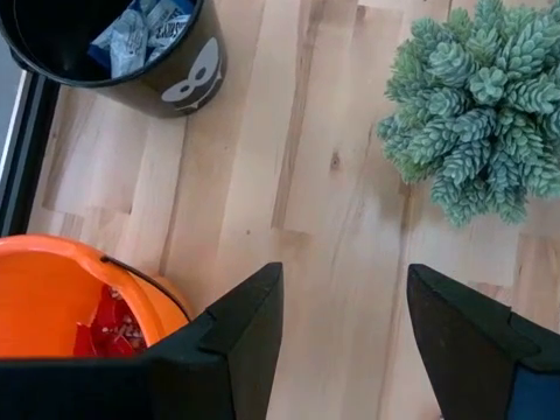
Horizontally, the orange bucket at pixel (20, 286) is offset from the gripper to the left.
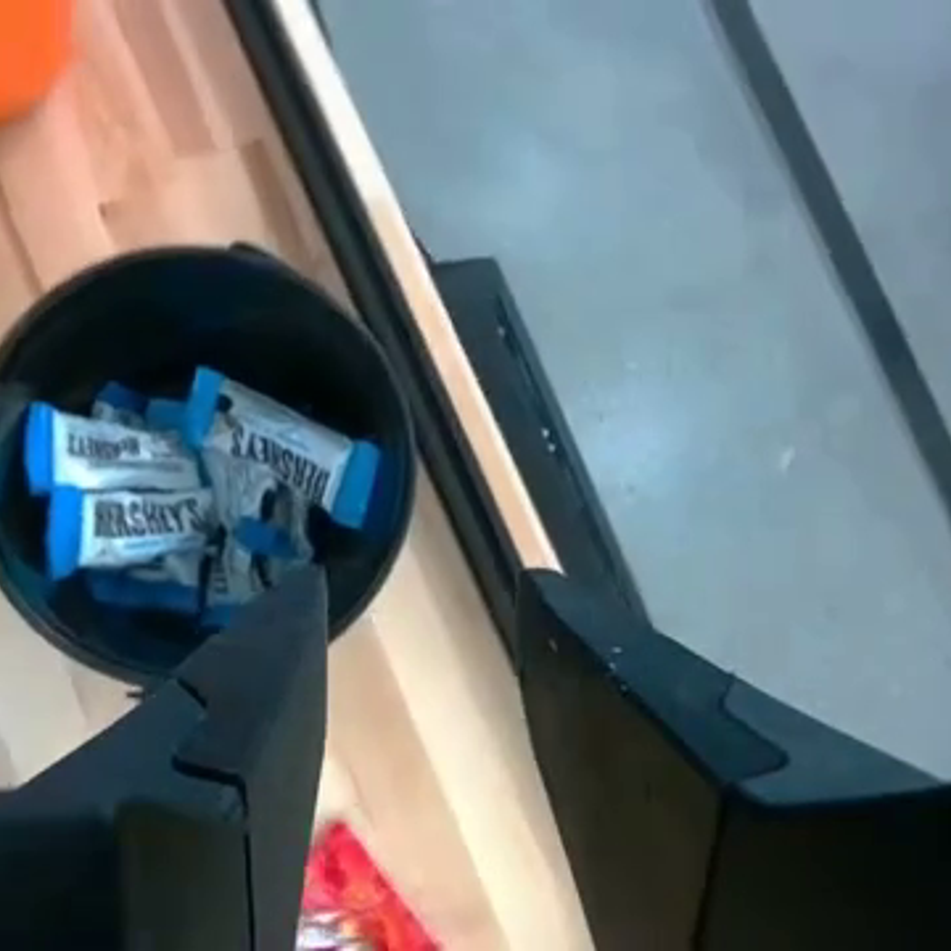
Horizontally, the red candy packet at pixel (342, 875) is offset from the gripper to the left.
